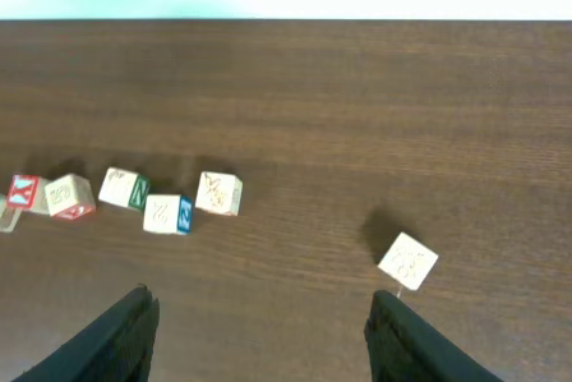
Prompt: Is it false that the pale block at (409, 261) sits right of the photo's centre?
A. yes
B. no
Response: B. no

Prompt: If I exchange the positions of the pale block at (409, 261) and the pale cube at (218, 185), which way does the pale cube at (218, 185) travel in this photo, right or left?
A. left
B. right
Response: B. right

